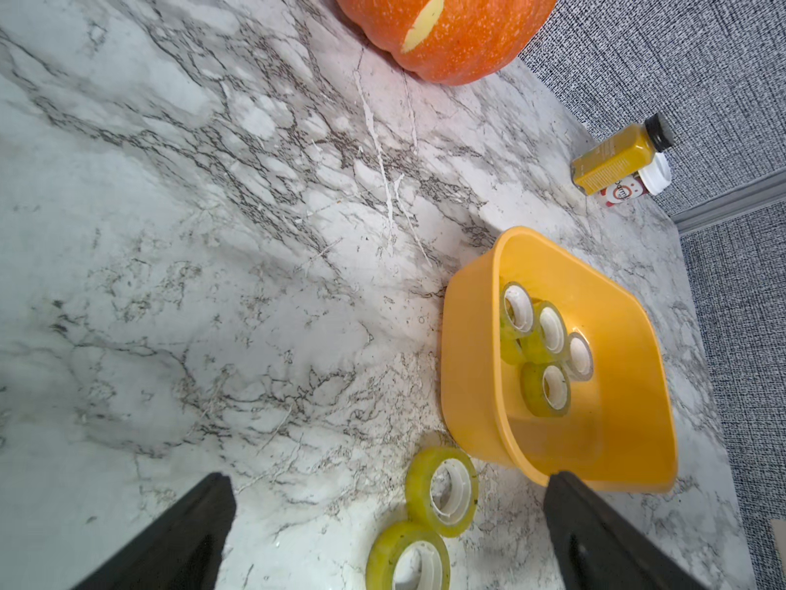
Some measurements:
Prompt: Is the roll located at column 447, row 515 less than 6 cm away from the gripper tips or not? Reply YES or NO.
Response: NO

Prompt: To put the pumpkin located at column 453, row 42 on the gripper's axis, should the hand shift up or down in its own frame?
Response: up

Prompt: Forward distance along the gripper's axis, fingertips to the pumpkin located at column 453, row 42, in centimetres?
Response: approximately 23.8 cm

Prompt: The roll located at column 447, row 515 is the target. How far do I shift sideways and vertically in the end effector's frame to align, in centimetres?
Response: 4.0 cm to the right, 11.6 cm down

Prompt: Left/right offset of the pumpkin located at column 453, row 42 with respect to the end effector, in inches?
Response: 2.1 in to the right

